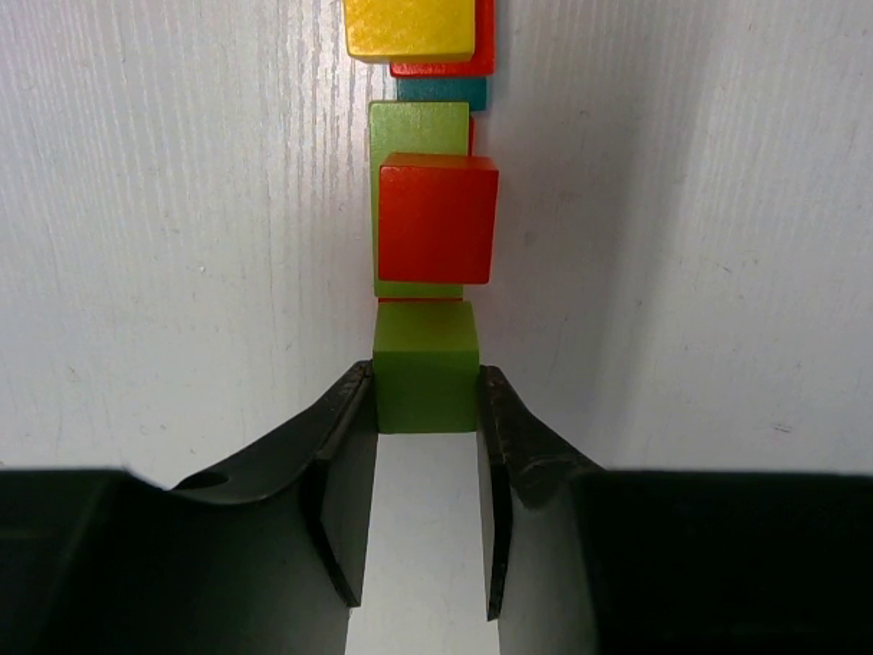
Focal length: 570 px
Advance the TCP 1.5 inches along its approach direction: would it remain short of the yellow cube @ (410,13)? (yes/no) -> no
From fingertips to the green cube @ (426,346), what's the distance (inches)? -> 0.7 inches
